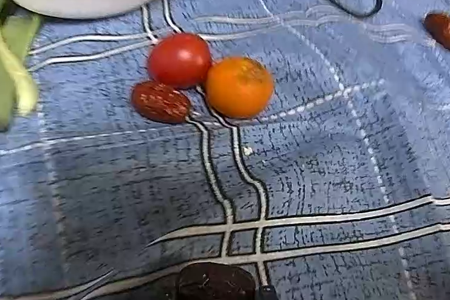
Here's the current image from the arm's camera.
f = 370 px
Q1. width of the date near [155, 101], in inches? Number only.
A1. 0.7

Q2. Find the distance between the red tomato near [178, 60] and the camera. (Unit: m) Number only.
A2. 0.170

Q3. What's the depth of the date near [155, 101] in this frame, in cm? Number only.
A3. 16.6

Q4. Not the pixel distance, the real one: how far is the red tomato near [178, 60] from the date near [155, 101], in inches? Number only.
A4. 1.0

